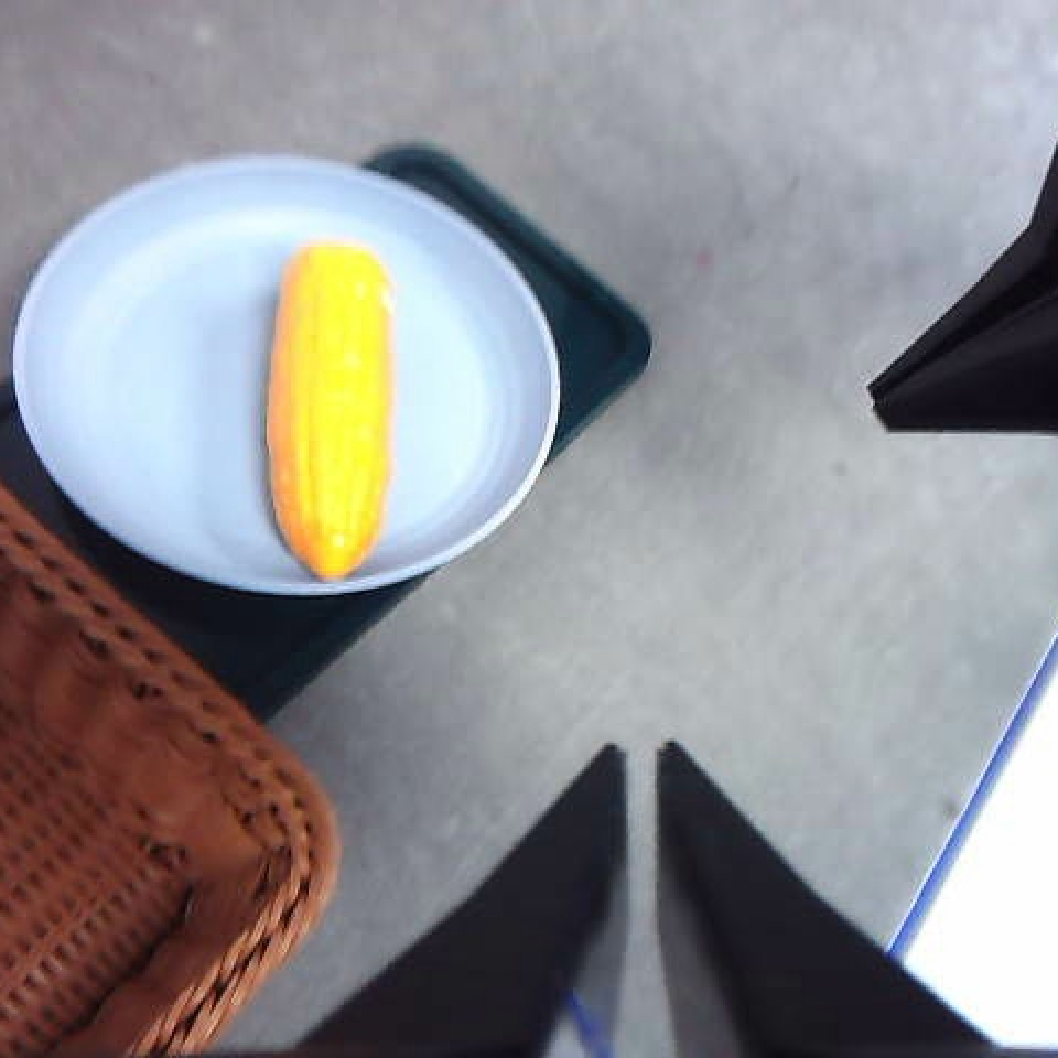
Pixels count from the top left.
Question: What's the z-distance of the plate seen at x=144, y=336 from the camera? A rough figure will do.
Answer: 41 cm

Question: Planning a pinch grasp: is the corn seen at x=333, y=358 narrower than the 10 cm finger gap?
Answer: Yes

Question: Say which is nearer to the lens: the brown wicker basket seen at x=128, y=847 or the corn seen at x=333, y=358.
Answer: The brown wicker basket

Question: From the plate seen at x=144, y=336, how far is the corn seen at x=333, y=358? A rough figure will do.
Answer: 8 cm

